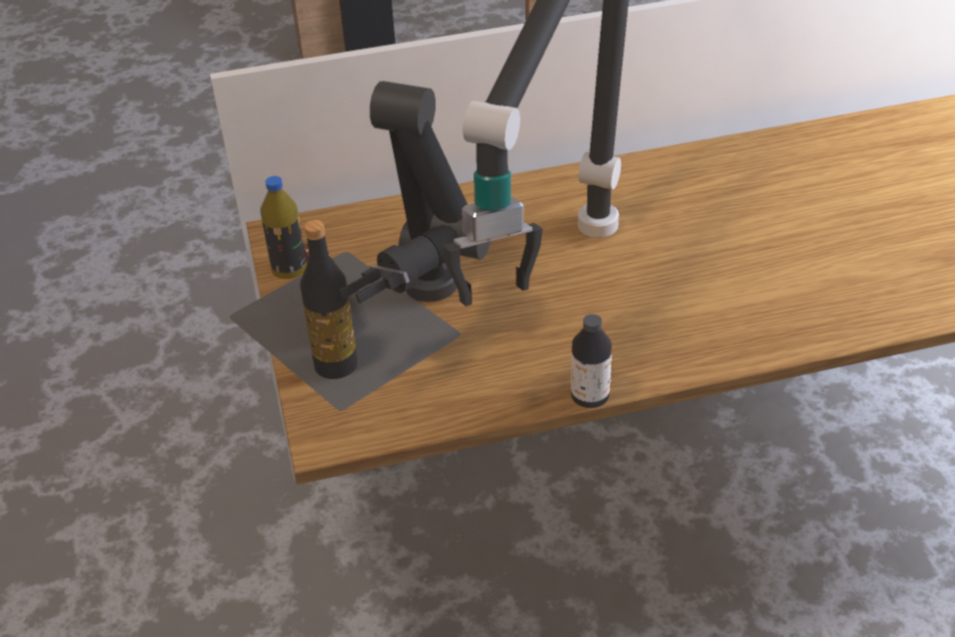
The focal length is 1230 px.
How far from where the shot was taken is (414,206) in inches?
82.69

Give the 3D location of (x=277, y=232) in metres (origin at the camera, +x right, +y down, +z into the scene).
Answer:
(-0.366, -0.157, 2.237)

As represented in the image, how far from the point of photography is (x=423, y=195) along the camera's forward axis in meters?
2.08

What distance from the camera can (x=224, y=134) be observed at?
2367mm

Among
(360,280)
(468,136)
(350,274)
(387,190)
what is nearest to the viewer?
(468,136)

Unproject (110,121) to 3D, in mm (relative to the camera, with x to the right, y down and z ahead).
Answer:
(-1294, -694, 4327)

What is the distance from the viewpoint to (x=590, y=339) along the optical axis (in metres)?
1.95

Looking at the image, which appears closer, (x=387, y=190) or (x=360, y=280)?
(x=360, y=280)

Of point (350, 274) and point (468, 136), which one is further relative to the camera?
point (350, 274)

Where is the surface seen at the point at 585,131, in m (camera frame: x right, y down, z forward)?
(0.227, -0.392, 2.579)

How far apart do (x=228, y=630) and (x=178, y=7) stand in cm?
304.3

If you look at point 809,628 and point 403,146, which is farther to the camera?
point 809,628

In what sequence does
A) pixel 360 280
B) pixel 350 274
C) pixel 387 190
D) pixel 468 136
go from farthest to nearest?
pixel 387 190
pixel 350 274
pixel 360 280
pixel 468 136

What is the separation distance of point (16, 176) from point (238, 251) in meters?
0.92

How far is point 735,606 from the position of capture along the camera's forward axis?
2715 mm

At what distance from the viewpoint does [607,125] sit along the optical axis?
2.24 meters

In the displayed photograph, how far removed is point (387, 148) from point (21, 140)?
89.71 inches

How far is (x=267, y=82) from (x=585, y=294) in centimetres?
72.2

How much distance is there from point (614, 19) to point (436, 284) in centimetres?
56.3

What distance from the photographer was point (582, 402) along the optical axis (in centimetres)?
202.4

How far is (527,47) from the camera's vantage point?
178.2 cm

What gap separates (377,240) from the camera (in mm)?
2390

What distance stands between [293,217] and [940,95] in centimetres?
150.9
